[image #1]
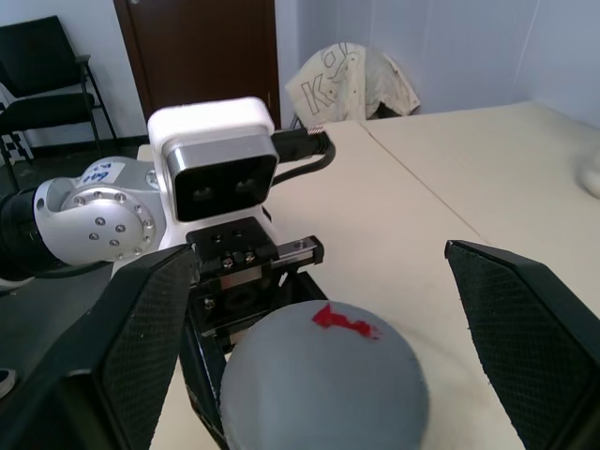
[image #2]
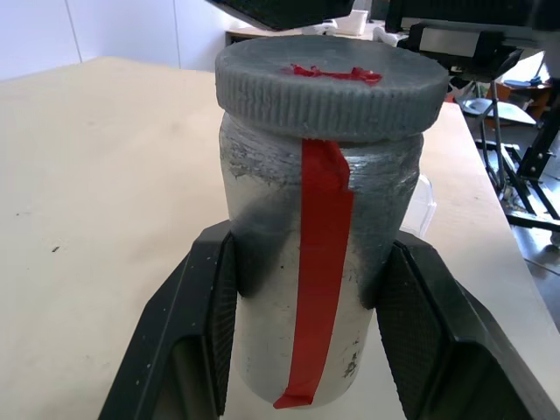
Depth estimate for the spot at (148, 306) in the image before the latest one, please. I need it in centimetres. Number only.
7.0

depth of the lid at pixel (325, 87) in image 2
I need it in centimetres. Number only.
5.7

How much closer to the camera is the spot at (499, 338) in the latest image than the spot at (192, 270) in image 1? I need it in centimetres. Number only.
3.4

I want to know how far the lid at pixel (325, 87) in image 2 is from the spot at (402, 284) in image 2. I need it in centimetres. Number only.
4.5

